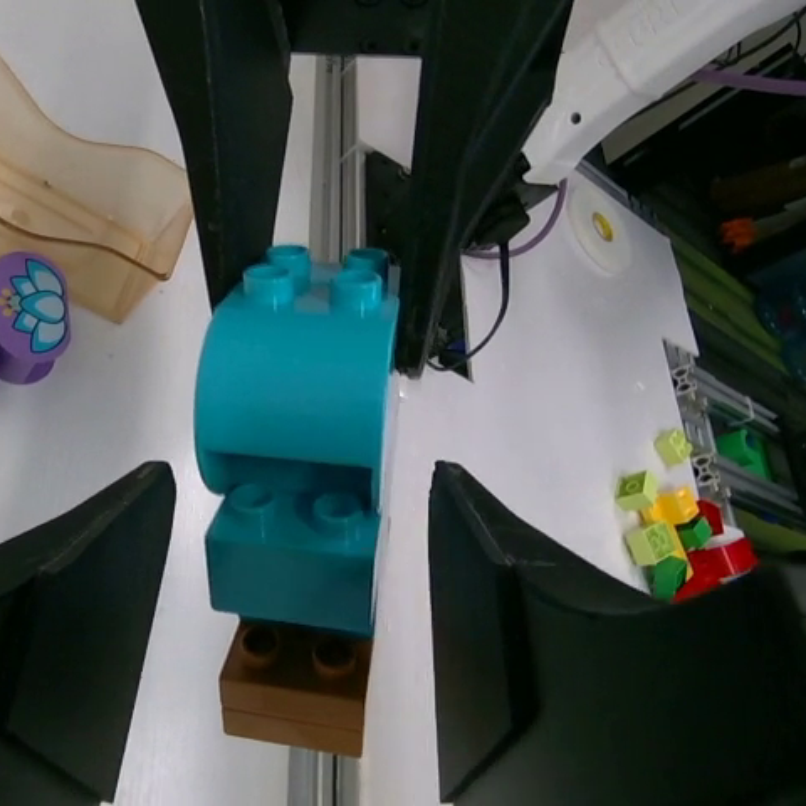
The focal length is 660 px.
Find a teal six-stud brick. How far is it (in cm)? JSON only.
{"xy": [294, 390], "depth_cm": 11.0}
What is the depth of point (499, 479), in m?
0.551
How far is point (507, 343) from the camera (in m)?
0.629
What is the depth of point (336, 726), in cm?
13.9
